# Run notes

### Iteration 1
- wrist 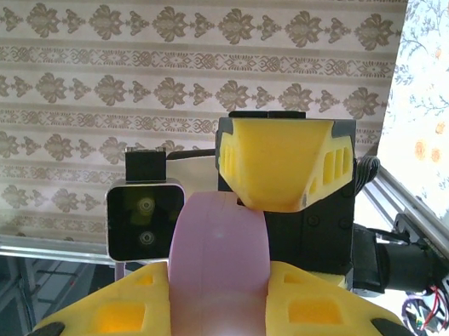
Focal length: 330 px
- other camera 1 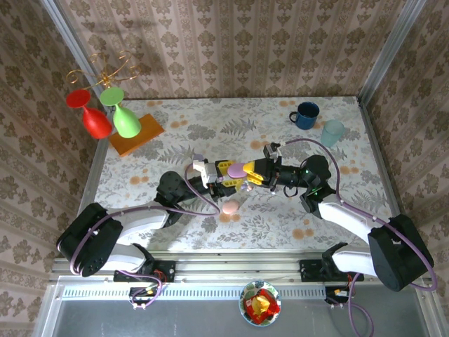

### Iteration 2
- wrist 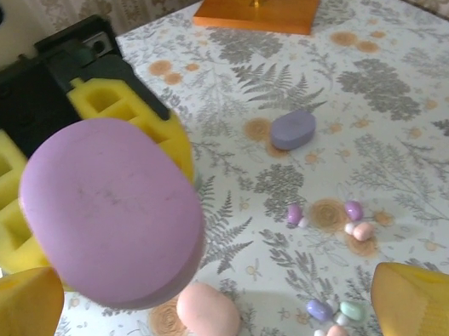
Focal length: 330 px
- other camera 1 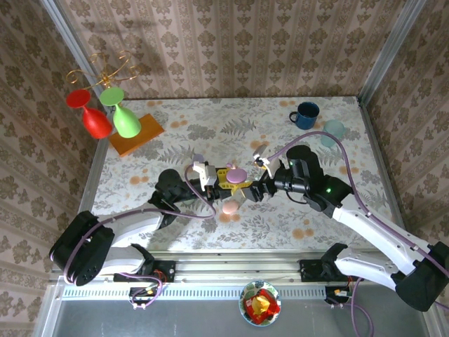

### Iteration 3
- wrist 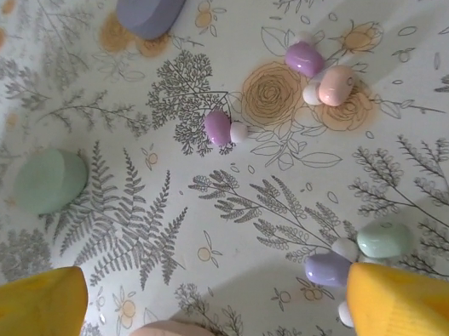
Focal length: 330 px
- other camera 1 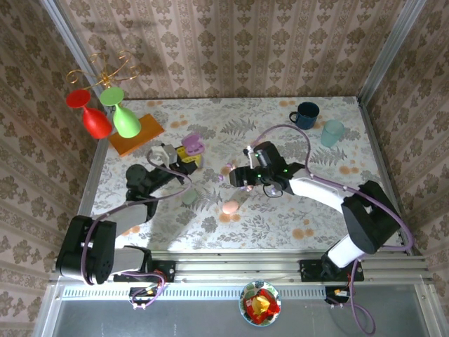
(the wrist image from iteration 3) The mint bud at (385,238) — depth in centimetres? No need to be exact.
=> 15
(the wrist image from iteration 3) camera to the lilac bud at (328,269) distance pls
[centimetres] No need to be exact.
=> 16
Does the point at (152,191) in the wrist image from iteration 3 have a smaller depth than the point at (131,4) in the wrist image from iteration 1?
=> yes
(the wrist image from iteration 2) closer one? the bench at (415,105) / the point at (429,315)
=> point at (429,315)
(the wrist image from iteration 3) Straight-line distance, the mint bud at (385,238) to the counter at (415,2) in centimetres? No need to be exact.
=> 12
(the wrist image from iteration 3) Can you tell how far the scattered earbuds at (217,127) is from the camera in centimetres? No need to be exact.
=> 20
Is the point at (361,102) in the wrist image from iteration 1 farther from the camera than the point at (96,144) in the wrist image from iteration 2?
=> yes
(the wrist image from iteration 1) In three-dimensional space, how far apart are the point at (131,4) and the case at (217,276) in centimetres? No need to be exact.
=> 70
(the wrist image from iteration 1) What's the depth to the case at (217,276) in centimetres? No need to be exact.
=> 9
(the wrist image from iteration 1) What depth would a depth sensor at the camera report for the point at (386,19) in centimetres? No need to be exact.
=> 64
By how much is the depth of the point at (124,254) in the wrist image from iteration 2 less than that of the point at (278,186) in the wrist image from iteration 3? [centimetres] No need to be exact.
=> 11
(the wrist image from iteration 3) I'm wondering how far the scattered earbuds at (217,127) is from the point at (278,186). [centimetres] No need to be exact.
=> 5
